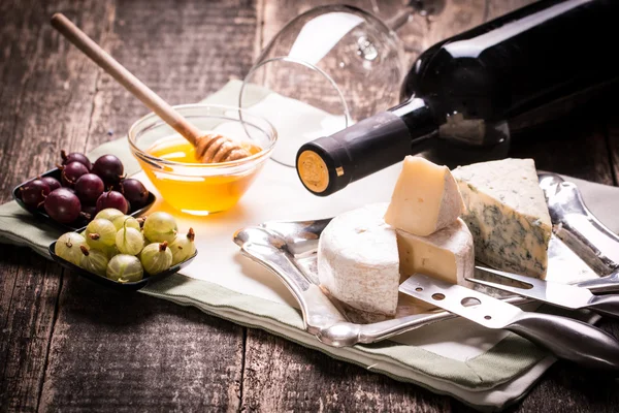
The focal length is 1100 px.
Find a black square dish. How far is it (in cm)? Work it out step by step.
Location: (117, 283)
Edge pixels: (52, 257), (188, 264)
Size in pixels = √((188 − 52)² + (264 − 257)²) = 136 px
Real size ≈ 7.3 cm
Distance from the camera = focal length × real size ÷ size in pixels = 1100 × 7.3 ÷ 136 = 59.0 cm
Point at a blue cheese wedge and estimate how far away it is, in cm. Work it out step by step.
Location: (507, 215)
Edge pixels: (485, 162), (531, 276)
Size in pixels = √((531 − 485)² + (276 − 162)²) = 123 px
Real size ≈ 6.9 cm
Distance from the camera = focal length × real size ÷ size in pixels = 1100 × 6.9 ÷ 123 = 61.7 cm
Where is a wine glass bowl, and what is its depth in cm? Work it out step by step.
Location: (324, 75)
Edge pixels: (260, 115), (392, 32)
Size in pixels = √((392 − 260)² + (115 − 32)²) = 156 px
Real size ≈ 10.5 cm
Distance from the camera = focal length × real size ÷ size in pixels = 1100 × 10.5 ÷ 156 = 74.0 cm
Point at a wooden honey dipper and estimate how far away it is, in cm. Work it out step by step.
Location: (153, 100)
Edge pixels: (52, 18), (233, 160)
Size in pixels = √((233 − 52)² + (160 − 18)²) = 230 px
Real size ≈ 14.5 cm
Distance from the camera = focal length × real size ÷ size in pixels = 1100 × 14.5 ÷ 230 = 69.3 cm
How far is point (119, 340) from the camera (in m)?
0.58
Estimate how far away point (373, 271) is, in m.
0.58
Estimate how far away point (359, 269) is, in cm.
58.0
